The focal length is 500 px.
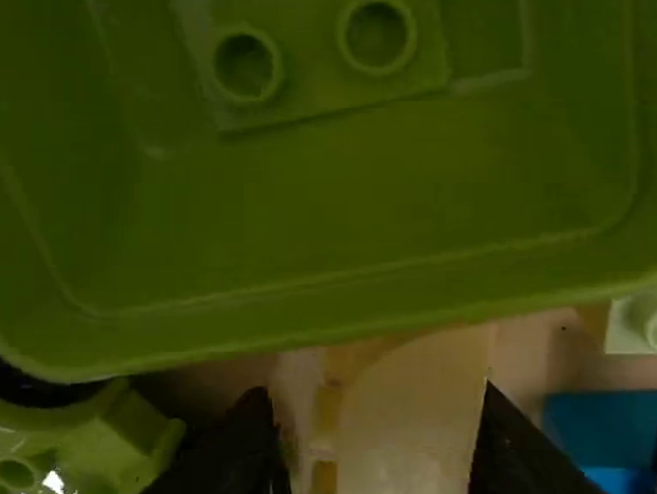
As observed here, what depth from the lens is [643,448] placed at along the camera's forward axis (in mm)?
86

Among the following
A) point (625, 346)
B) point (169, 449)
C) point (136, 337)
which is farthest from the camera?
point (169, 449)

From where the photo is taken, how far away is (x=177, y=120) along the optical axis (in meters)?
0.065

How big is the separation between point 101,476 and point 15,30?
3.10 inches

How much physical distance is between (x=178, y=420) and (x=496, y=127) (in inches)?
3.31

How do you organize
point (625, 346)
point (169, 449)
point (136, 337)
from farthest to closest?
point (169, 449) → point (625, 346) → point (136, 337)

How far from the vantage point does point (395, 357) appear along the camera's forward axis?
66 mm

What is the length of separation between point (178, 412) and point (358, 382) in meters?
0.063

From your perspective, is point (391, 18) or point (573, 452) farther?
point (573, 452)

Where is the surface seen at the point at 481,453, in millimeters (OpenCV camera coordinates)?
(25, 33, 80)

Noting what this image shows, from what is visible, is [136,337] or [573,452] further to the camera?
[573,452]

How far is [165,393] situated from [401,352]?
6.8cm

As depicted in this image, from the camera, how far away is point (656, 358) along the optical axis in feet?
0.309

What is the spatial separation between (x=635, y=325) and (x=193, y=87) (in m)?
0.071

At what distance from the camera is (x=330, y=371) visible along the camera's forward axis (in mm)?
76

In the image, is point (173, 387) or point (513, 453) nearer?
point (513, 453)

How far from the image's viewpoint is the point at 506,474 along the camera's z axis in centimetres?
6.8

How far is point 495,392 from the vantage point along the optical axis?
3.34 inches

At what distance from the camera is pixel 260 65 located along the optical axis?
6.1 centimetres

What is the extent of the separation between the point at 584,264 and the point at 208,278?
0.120 ft

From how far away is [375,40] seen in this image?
58mm

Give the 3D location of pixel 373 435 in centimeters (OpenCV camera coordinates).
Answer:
(0.6, 2.6, 7.0)

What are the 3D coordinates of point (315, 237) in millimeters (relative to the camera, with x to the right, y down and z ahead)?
(-1, -1, 53)
